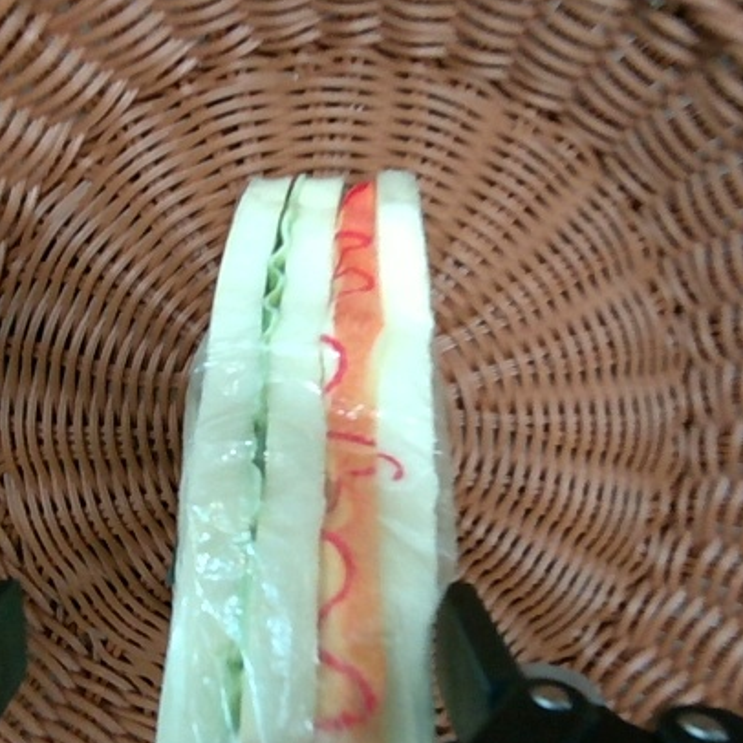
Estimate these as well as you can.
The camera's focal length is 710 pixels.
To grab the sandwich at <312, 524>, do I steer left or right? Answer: right
